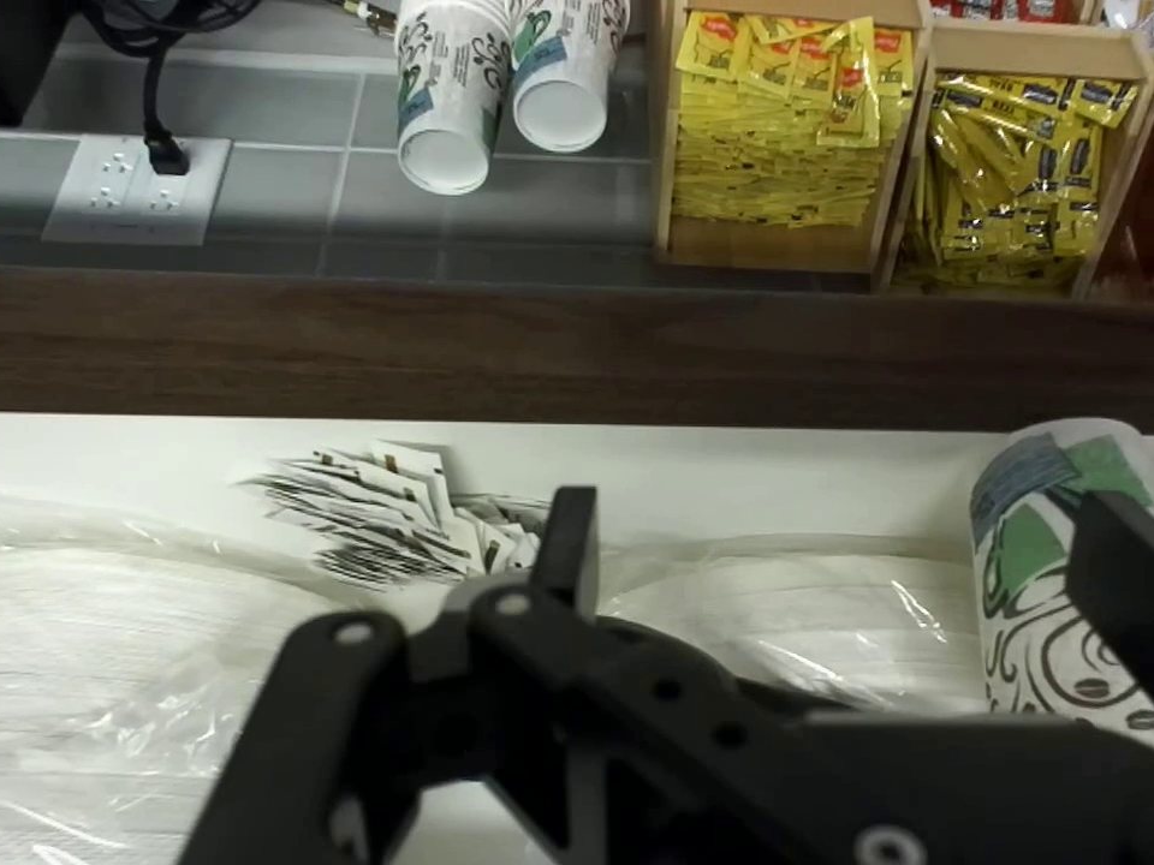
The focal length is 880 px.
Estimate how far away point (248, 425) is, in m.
0.278
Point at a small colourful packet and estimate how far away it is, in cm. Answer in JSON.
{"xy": [714, 43], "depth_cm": 54.5}
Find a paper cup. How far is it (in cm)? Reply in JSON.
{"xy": [576, 73], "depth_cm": 54.5}
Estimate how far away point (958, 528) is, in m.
0.345
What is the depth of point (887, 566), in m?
0.348
